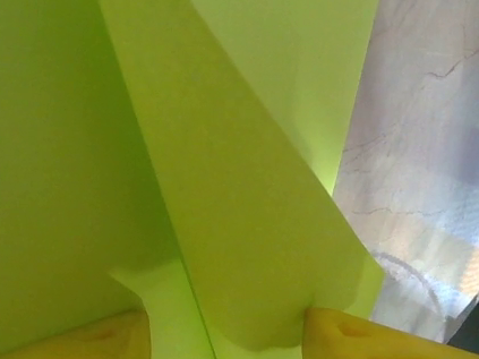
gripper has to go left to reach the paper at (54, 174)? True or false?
True.
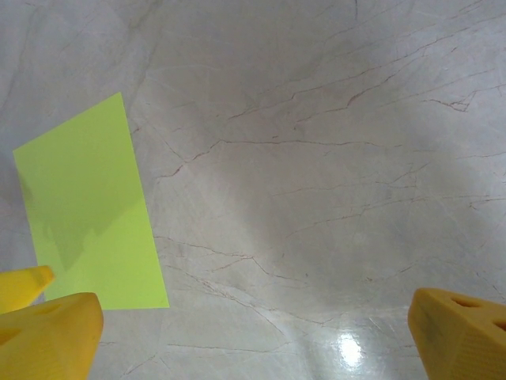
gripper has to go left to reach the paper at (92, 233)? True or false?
True.
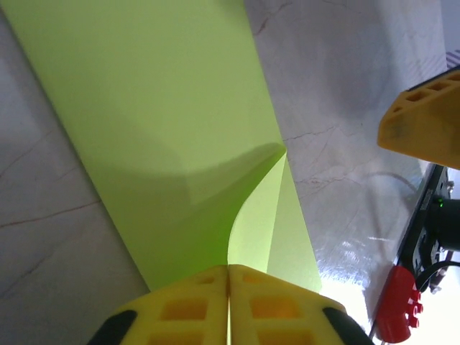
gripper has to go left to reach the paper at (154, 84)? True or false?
True.
